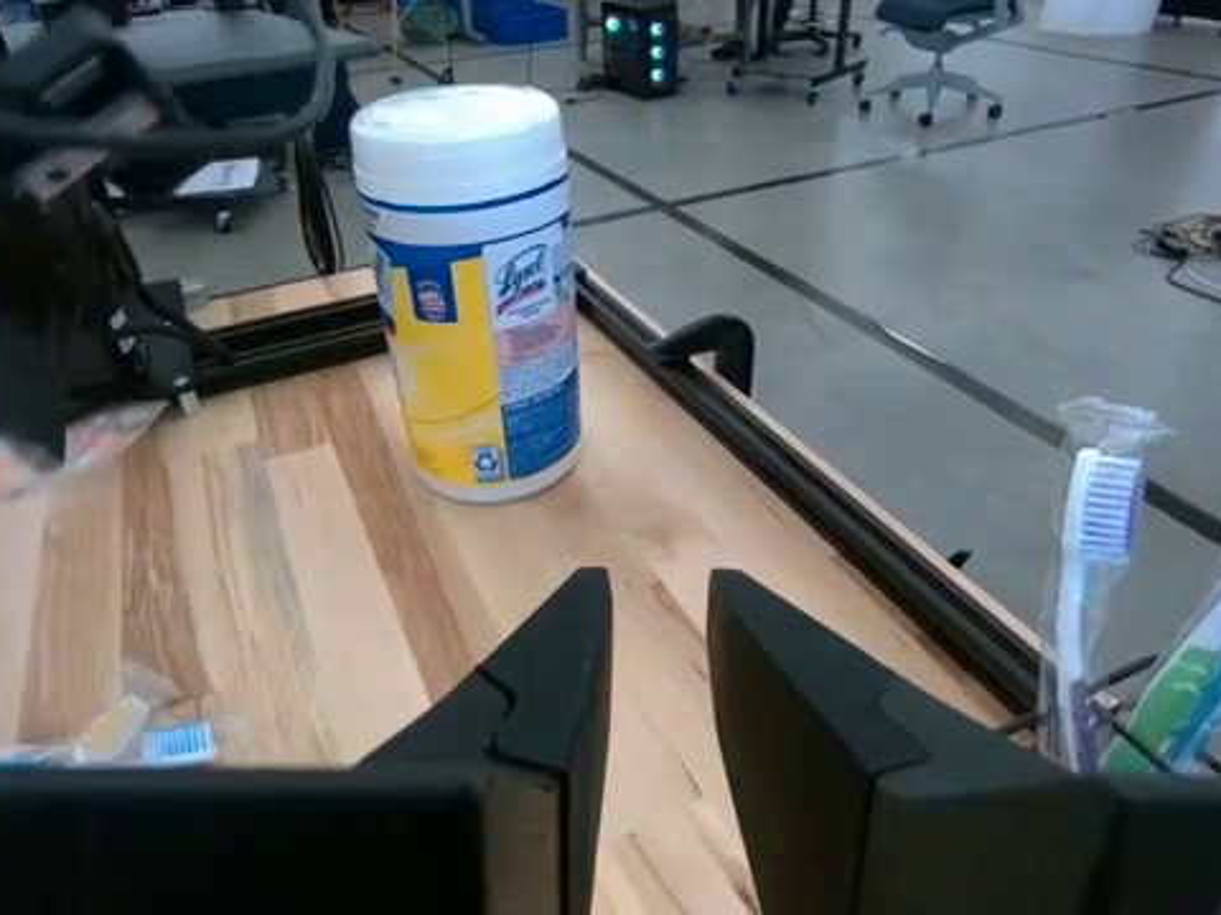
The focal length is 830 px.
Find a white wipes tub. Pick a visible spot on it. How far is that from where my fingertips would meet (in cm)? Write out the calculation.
Where the fingertips would meet: pixel (660, 600), depth ≈ 10.9 cm
White wipes tub: pixel (466, 293), depth ≈ 40.5 cm
Ahead = object depth − fingertip depth = 40.5 − 10.9 = 29.6 cm
Right of the fingertips ≈ -6.6 cm
Down from the fingertips ≈ -10.0 cm
Distance = √(ahead² + right² + down²) = √(29.6² + (-6.6)² + (-10.0)²) = 31.9 cm
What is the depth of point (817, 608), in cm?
40.9
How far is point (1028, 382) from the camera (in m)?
2.140
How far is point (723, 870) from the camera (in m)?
0.306
